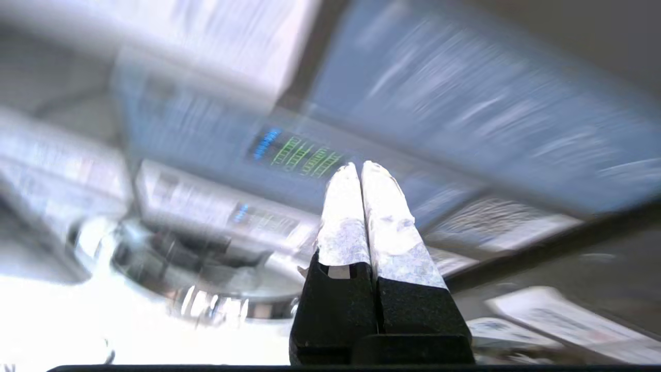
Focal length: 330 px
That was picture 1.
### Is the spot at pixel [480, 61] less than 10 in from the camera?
Yes.

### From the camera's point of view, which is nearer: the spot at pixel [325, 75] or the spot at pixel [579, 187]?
The spot at pixel [325, 75].

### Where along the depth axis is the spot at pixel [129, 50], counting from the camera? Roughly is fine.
Approx. 8 in.

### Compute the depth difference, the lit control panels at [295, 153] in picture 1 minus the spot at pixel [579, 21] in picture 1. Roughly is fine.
Approx. 4 in.

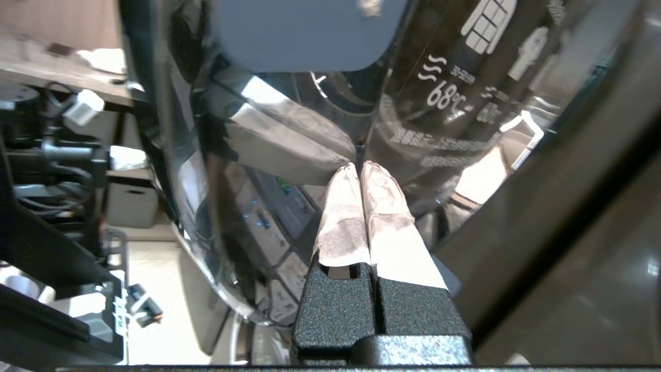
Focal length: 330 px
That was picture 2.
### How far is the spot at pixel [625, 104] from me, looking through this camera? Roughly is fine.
Approx. 16 in.

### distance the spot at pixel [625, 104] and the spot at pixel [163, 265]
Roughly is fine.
Approx. 78 in.

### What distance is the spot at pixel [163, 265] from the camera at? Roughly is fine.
Approx. 72 in.

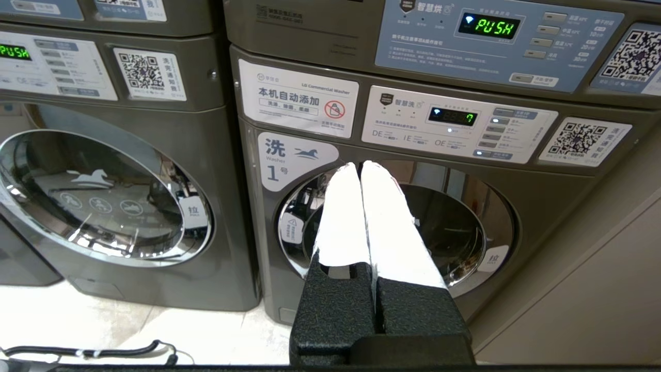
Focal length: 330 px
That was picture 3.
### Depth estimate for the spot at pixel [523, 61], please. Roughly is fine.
Approx. 17 in.

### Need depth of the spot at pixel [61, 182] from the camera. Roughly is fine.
Approx. 30 in.

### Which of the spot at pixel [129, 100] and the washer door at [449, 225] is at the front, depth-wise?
The spot at pixel [129, 100].

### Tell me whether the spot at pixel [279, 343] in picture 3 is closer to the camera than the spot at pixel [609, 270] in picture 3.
No.

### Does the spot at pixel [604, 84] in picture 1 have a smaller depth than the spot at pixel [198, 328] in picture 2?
Yes.

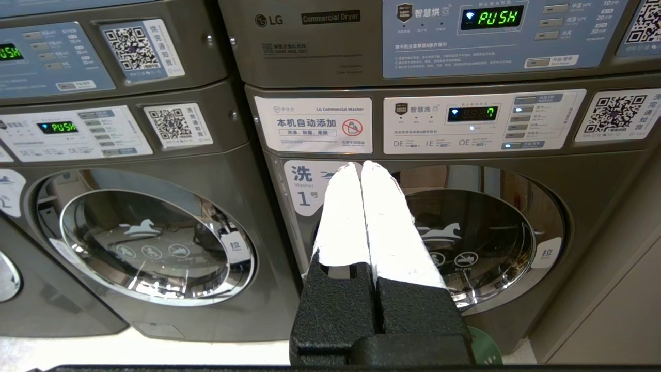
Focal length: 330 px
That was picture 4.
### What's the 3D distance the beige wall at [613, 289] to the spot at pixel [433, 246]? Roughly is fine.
Approx. 17 in.

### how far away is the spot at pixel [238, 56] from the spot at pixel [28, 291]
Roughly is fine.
Approx. 44 in.

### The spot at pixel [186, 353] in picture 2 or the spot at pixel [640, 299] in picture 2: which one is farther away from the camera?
The spot at pixel [186, 353] in picture 2.

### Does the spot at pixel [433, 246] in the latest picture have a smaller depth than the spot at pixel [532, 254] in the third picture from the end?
No.

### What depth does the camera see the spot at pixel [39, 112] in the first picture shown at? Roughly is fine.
Approx. 10 in.

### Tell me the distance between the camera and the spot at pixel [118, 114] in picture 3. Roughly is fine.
Approx. 24 in.

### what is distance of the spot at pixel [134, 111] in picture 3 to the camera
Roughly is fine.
Approx. 23 in.

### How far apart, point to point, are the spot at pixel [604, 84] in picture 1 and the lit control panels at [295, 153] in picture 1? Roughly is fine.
Approx. 8 in.

